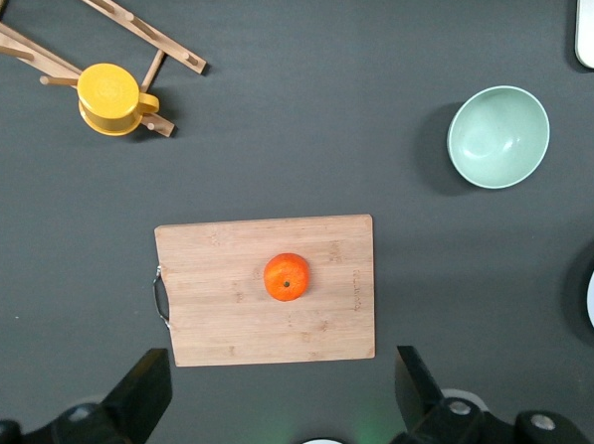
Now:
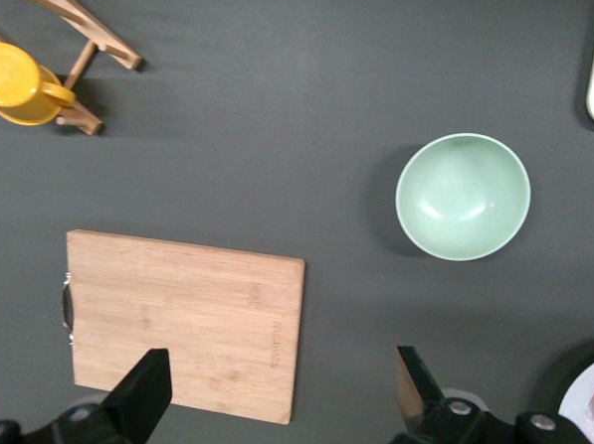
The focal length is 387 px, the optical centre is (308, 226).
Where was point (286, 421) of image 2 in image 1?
[372, 355]
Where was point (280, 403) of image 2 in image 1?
[365, 340]
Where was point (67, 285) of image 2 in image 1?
[158, 278]
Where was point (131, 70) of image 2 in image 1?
[199, 74]
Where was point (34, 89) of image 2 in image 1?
[135, 101]
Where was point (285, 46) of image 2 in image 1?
[332, 36]
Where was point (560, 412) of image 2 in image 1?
[588, 295]
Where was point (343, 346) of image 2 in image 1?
[411, 280]
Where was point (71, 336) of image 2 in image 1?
[167, 324]
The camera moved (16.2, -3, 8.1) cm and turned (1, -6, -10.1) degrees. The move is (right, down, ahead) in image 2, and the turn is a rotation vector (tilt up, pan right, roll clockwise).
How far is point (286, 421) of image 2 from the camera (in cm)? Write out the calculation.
Same point in image 1: (372, 355)
Lens distortion: small
Corrected for the turn = (372, 355) rotated by (-1, 6, 10.1) degrees = (390, 378)
Shift in x = 390 - 286 = 104 px
Pixels from centre = 390 - 308 = 82 px
Depth = (focal length × move right - pixels from centre × move ahead) / shift = (387 × 16.2 - 82 × 8.1) / 104 = (6269.4 - 664.2) / 104 = 5605.2 / 104 = 53.9 cm
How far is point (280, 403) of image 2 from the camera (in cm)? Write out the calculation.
Same point in image 1: (365, 340)
Lens distortion: small
Corrected for the turn = (365, 340) rotated by (-1, 6, 10.1) degrees = (385, 362)
Shift in x = 385 - 280 = 105 px
Pixels from centre = 385 - 308 = 77 px
Depth = (focal length × move right - pixels from centre × move ahead) / shift = (387 × 16.2 - 77 × 8.1) / 105 = (6269.4 - 623.7) / 105 = 5645.7 / 105 = 53.8 cm
